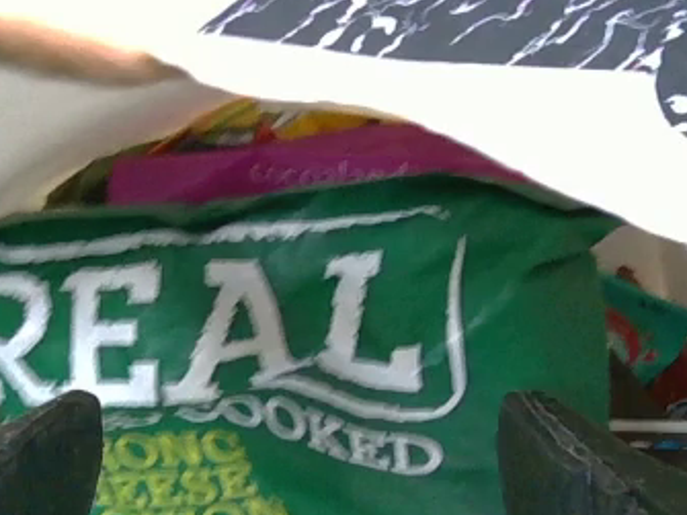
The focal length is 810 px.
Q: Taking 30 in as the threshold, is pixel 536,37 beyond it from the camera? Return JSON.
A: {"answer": false}
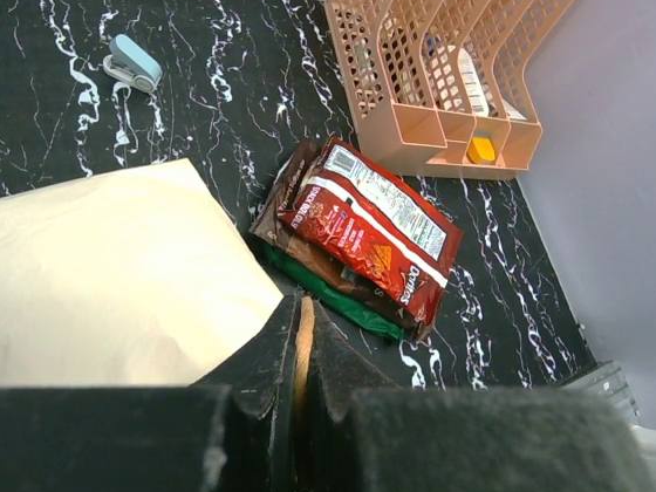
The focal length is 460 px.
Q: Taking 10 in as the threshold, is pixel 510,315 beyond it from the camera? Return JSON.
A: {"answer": true}
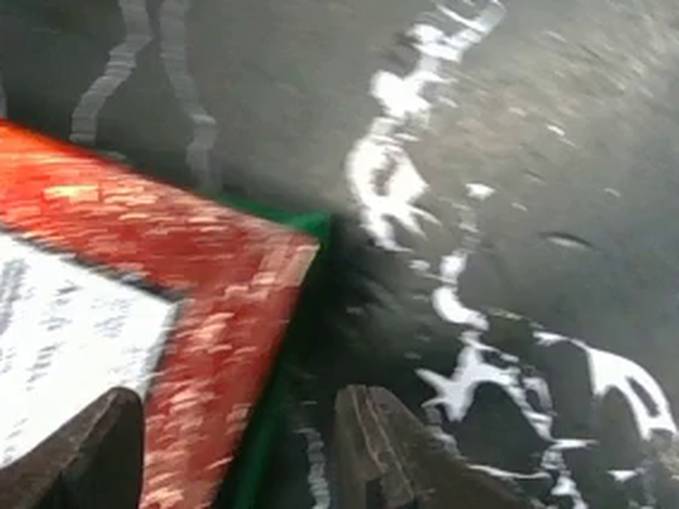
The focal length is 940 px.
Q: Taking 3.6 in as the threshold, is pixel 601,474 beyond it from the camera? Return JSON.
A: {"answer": true}
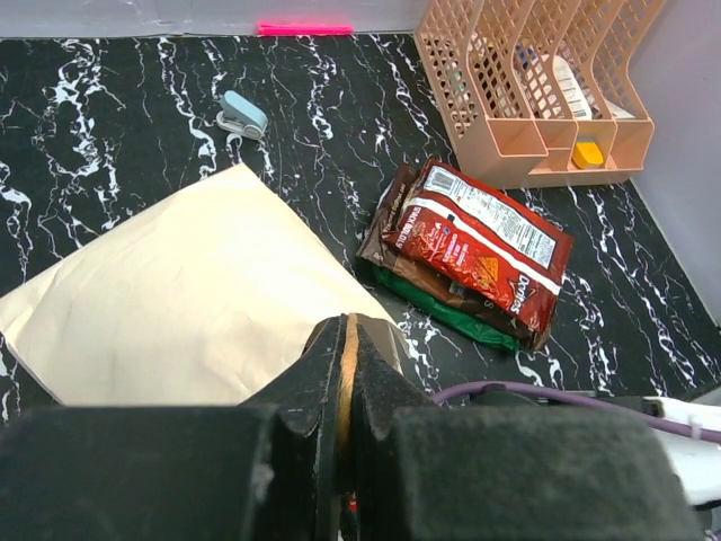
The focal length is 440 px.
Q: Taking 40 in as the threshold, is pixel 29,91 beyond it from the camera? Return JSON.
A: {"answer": false}
